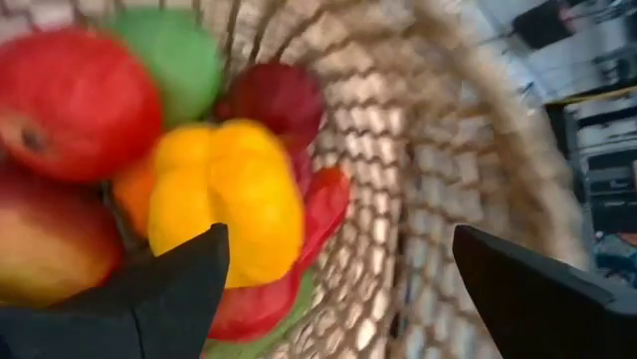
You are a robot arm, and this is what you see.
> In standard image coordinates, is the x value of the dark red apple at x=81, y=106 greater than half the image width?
No.
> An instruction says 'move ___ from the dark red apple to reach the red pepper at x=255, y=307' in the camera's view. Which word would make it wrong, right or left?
Left.
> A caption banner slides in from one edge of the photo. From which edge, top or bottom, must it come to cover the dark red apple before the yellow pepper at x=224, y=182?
Top.
